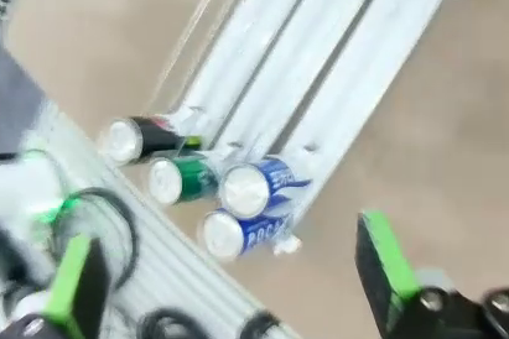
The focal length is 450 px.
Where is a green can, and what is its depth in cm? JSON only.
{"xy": [185, 178], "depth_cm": 45.4}
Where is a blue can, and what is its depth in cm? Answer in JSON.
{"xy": [254, 188], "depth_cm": 41.2}
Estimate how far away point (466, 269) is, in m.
0.451
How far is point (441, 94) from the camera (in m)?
0.473
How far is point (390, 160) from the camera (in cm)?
49.6
